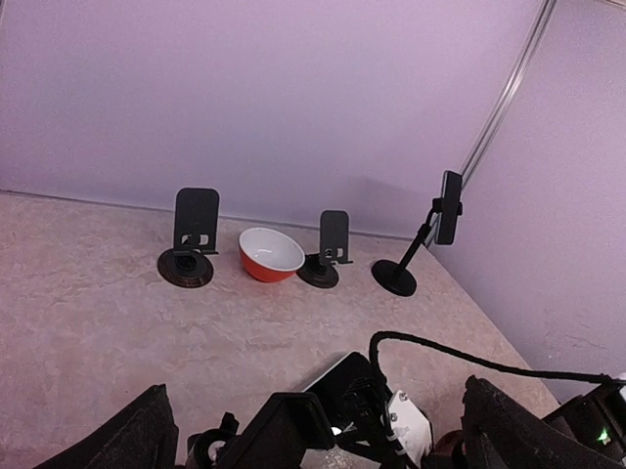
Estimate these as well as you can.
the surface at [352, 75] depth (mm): 662
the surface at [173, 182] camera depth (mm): 645
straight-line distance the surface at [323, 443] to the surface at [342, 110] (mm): 669
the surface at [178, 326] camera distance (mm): 434
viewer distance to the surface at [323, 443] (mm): 145
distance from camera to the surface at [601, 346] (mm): 577
